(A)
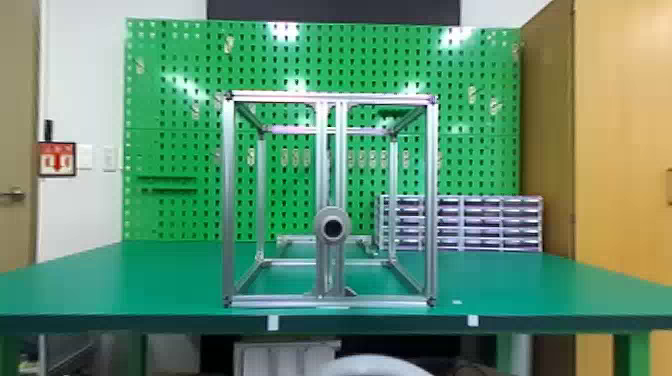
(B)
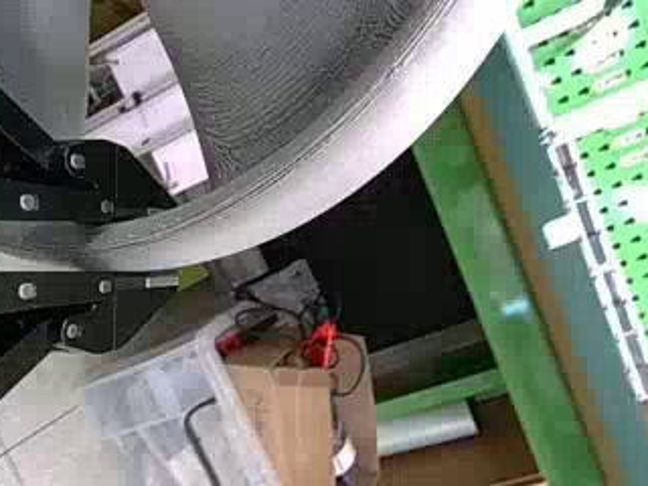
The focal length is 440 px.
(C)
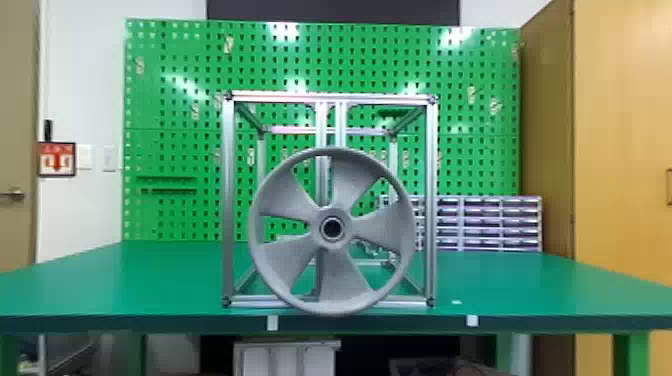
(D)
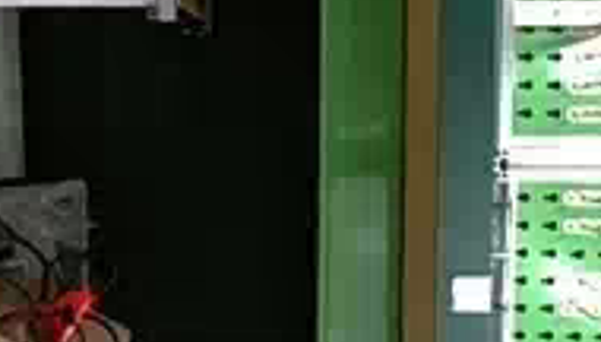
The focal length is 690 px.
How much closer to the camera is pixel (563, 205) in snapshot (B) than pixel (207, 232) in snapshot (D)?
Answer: 98.8cm
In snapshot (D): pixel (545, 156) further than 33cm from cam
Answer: Yes
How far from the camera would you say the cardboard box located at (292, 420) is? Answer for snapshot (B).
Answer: Roughly 72.6cm
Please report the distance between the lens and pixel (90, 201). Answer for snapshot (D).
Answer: Roughly 129.1cm
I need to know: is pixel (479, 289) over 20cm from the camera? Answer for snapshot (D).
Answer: Yes
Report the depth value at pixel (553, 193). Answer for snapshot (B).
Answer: Roughly 30.4cm
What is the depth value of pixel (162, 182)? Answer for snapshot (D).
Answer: Roughly 128.6cm
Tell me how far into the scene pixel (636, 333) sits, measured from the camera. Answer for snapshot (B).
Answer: Roughly 94.0cm
